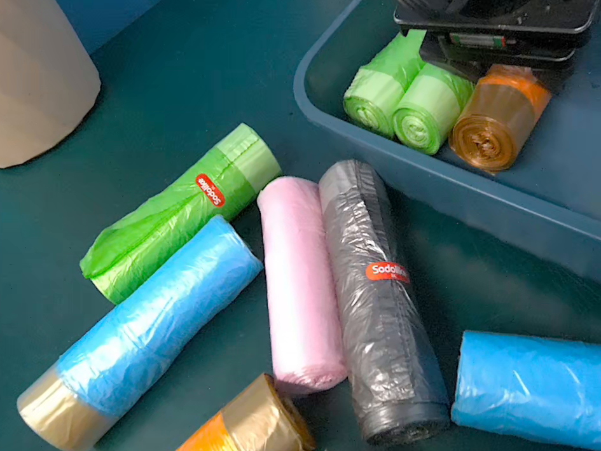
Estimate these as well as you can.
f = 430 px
With sorted(objs, key=lambda o: -o.x), would the grey roll at (400, 399) appear before or after a detection at the image's centre column?
Answer: before
Shifting my gaze from the grey roll at (400, 399) to the orange roll at (252, 444) in this shot, do my eyes move left or right?
Answer: left
Compared with the green roll at (231, 174), does the grey roll at (400, 399) need the focus ring turned more toward minimum focus?
Answer: yes
